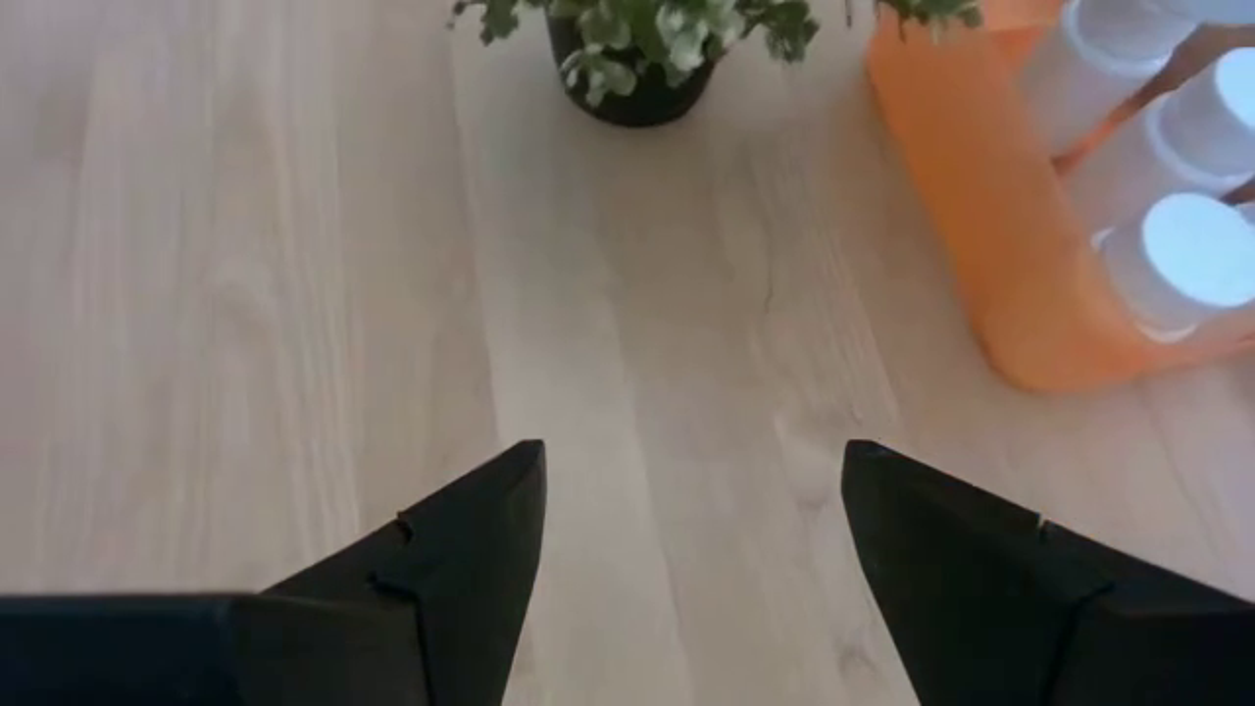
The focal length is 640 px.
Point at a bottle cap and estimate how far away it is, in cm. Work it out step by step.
Location: (1179, 255)
Opposite edges: (1159, 203), (1212, 316)
Size in the image = sqrt((1212 - 1159)^2 + (316 - 203)^2) = 125 px
Actual size: about 3.5 cm
Depth = focal length * actual size / size in the image = 640 * 3.5 / 125 = 17.9 cm
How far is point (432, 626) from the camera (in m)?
0.063
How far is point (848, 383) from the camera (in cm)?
23.3
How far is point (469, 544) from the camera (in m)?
0.071
